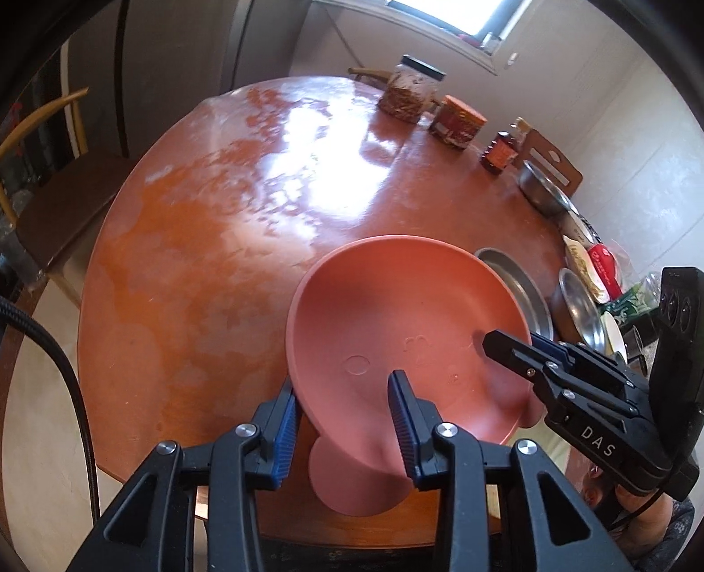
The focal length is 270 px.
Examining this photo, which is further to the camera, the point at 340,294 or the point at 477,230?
the point at 477,230

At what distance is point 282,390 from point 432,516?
0.151 meters

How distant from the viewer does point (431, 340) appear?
0.157 m

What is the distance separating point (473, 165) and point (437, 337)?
486mm

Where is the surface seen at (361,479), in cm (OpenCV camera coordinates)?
(0.4, 7.5, 8.8)

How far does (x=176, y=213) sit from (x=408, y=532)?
11.81 inches

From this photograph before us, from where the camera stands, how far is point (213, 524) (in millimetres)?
36

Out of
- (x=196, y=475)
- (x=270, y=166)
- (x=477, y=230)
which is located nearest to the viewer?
(x=196, y=475)

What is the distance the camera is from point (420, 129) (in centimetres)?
49.7

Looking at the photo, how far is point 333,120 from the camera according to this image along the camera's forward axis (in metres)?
0.376

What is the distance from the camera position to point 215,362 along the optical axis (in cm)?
14.7

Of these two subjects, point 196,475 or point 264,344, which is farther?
point 264,344

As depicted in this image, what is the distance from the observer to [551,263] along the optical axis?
1.353 ft

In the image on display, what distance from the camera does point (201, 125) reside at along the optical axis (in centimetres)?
26.7

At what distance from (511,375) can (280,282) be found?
0.171 metres

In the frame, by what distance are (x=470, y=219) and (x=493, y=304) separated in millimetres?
223

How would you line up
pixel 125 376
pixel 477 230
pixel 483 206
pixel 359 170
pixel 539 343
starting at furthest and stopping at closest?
pixel 483 206 > pixel 477 230 > pixel 359 170 > pixel 539 343 > pixel 125 376

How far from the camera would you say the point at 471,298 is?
171 millimetres

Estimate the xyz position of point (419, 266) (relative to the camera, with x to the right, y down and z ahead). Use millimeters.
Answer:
(42, -12, 167)

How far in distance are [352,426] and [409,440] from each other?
0.043m

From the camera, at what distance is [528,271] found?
1.142 ft

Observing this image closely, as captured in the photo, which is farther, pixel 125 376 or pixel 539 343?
pixel 539 343

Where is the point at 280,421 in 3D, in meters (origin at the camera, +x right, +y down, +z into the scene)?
(-0.024, 0.045, 0.081)
